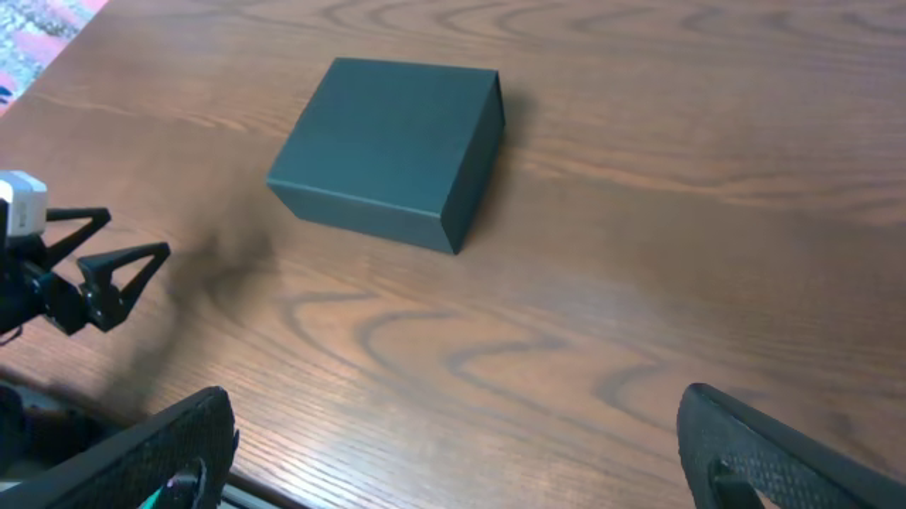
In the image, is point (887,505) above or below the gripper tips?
below
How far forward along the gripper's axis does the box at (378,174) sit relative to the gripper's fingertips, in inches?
14.4
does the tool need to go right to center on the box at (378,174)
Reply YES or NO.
NO
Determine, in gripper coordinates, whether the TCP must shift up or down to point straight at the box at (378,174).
down
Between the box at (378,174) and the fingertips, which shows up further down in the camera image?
the fingertips
